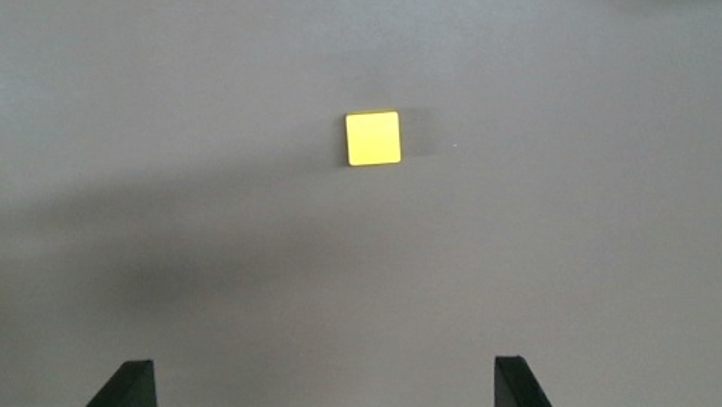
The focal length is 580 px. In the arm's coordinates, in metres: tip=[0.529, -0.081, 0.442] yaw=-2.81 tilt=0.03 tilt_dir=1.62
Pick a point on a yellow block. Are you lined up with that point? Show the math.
Yellow block: at (371, 130)
Going straight down, the gripper lands at: (352, 159)
Error right in the picture ≈ 0.021 m
Error up in the picture ≈ 0.029 m
Picture right, in the arm's axes = (cos(yaw), sin(yaw)) = (cos(-2.81), sin(-2.81)) = (-0.946, -0.326)
Picture up, in the arm's axes = (-sin(yaw), cos(yaw)) = (0.326, -0.946)
Move = error right * picture right + error up * picture up = 0.021 * (-0.946, -0.326) + 0.029 * (0.326, -0.946) = (-0.010, -0.034) m
Goal = tip + move = (0.529, -0.081) + (-0.010, -0.034) = (0.519, -0.115) m
Length of the move = sqrt((-0.010)^2 + (-0.034)^2) = 0.035 m
Lined up (within 0.02 m)? 0.035 >= 0.02, so no
